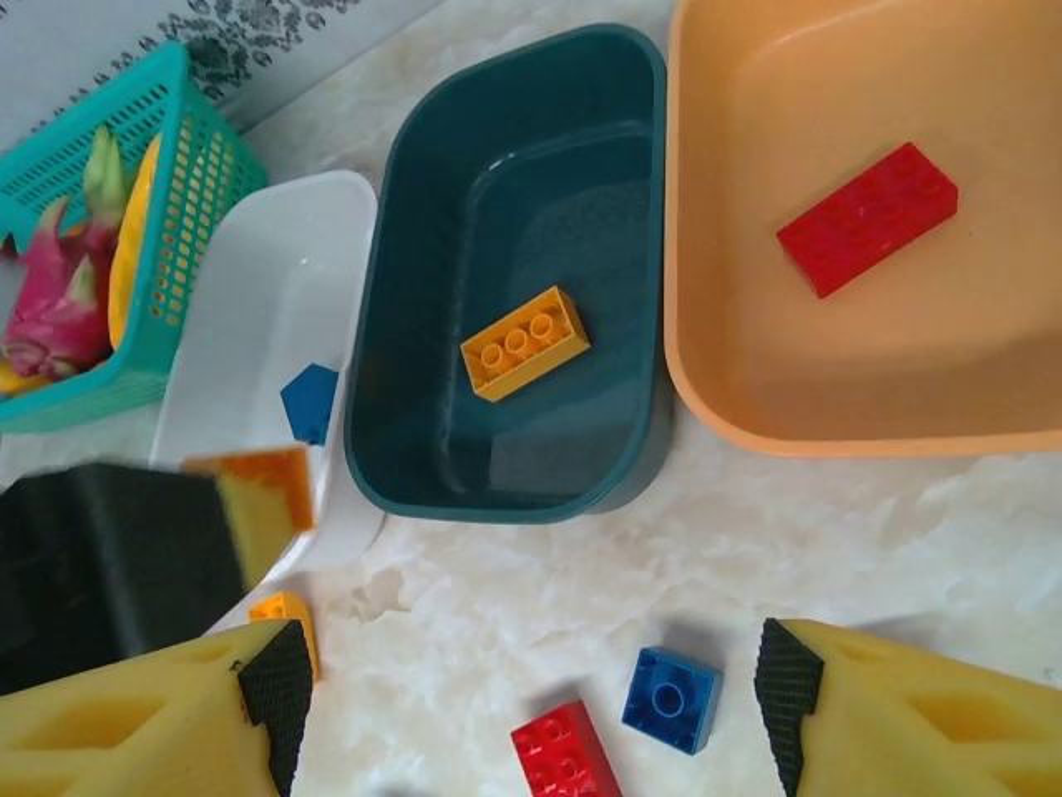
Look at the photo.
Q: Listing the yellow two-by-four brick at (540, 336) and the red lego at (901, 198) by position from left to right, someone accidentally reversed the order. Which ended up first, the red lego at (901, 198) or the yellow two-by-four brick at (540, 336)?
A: the red lego
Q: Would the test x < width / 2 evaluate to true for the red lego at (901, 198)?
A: no
